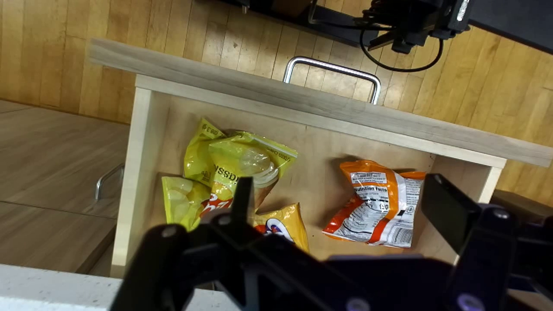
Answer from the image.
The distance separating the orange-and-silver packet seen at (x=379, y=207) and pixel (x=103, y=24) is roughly 0.993 metres.
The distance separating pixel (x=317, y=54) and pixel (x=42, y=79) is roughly 0.866 metres.
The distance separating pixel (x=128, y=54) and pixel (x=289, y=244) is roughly 0.222 metres.
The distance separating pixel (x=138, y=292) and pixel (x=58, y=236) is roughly 0.371 metres.
